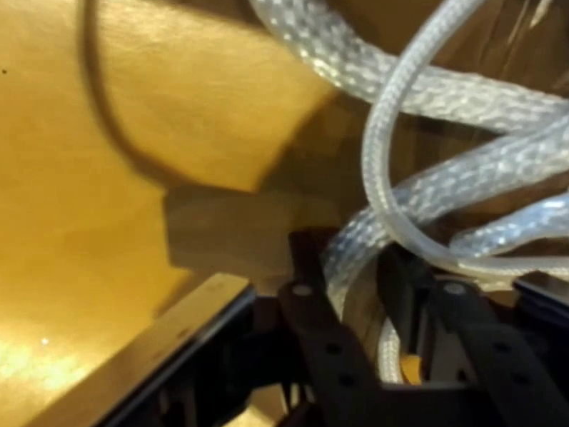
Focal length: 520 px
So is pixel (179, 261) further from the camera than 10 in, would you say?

No

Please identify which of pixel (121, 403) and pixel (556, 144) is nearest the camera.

Pixel (121, 403)

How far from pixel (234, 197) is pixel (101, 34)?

2.3 in

